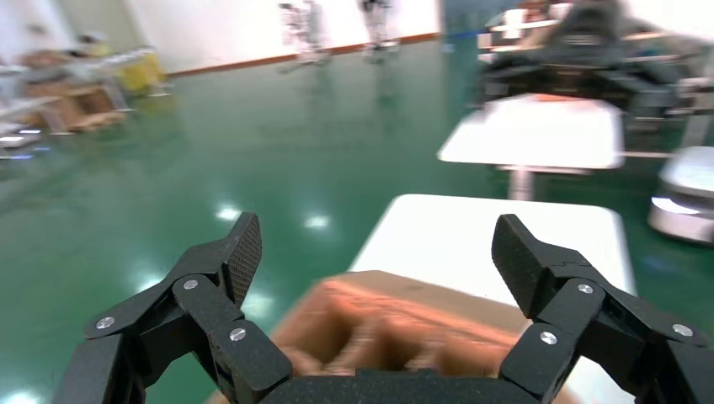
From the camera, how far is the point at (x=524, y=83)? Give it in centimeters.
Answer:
About 30.0 centimetres from the camera.
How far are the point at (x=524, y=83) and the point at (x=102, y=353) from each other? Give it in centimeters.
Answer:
I get 32.2 centimetres.
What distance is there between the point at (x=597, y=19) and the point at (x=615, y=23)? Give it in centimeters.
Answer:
About 1.5 centimetres.
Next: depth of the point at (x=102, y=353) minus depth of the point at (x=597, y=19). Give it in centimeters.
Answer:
Looks like -22.2 centimetres.
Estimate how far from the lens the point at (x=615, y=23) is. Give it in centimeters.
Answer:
It's roughly 30.1 centimetres from the lens.
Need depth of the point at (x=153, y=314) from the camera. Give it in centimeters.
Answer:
9.9 centimetres from the camera.
